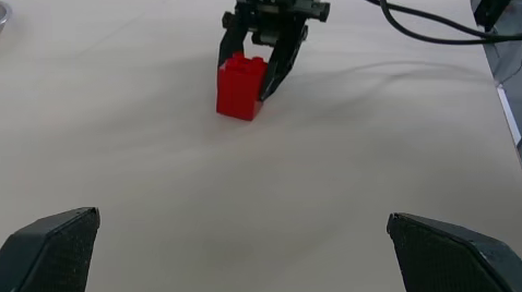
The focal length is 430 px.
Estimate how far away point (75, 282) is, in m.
0.086
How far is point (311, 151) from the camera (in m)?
0.314
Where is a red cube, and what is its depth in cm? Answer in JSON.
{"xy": [239, 87], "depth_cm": 33.6}
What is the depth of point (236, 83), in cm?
33.6
